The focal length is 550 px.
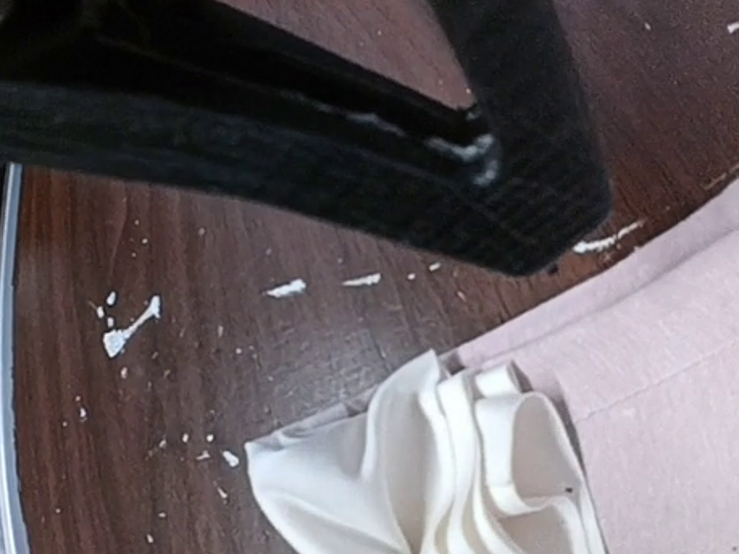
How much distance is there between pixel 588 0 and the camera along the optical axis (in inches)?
4.80

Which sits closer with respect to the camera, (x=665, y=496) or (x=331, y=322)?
(x=665, y=496)

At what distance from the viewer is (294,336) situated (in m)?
0.135

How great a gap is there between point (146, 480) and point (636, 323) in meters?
0.140

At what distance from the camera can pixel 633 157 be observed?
0.342 feet

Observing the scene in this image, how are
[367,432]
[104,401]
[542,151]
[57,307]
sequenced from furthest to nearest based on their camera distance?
[57,307]
[104,401]
[367,432]
[542,151]

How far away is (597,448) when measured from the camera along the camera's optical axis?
8.9 cm

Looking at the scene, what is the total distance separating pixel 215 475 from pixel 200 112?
11.4cm

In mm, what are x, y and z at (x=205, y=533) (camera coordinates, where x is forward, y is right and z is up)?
(132, -44, -69)

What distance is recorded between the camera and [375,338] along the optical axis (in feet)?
0.403

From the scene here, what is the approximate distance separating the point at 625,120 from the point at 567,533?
85mm

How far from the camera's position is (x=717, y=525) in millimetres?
75

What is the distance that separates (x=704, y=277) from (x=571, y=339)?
2.8 centimetres

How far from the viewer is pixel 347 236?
13.6 cm

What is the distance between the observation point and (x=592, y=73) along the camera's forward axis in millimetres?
115

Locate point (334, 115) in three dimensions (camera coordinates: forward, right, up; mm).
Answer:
(54, -3, 16)

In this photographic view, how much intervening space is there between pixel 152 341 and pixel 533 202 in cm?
14.1

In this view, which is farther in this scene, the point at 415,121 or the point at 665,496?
the point at 665,496

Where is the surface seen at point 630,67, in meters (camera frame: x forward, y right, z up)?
(0.110, 0.059, 0.049)

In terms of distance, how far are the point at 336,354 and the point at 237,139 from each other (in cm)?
8.2

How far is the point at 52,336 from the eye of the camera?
0.657 feet

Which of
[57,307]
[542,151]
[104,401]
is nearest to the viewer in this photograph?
[542,151]
